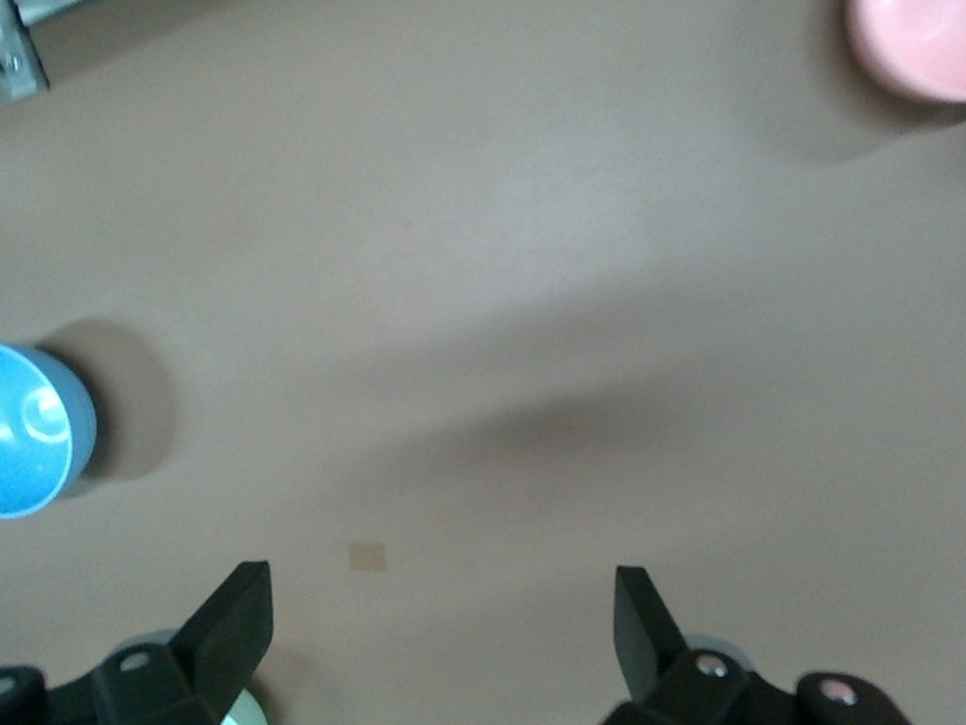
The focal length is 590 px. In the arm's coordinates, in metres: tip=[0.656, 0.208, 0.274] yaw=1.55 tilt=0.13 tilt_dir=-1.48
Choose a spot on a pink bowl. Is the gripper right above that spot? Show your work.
Pink bowl: pixel (910, 41)
Spot straight below the gripper: (516, 397)
Error right in the picture ≈ 0.244 m
Error up in the picture ≈ 0.227 m
Picture right, in the arm's axes = (cos(yaw), sin(yaw)) = (cos(1.55), sin(1.55)) = (0.021, 1.000)
Picture up, in the arm's axes = (-sin(yaw), cos(yaw)) = (-1.000, 0.021)
Move = error right · picture right + error up · picture up = 0.244 · (0.021, 1.000) + 0.227 · (-1.000, 0.021) = (-0.222, 0.249) m
New position = tip + move = (0.656, 0.208) + (-0.222, 0.249) = (0.434, 0.457) m
Length of the move = √((-0.222)² + 0.249²) = 0.334 m
Lined up (within 0.02 m)? 0.334 ≥ 0.02, so no
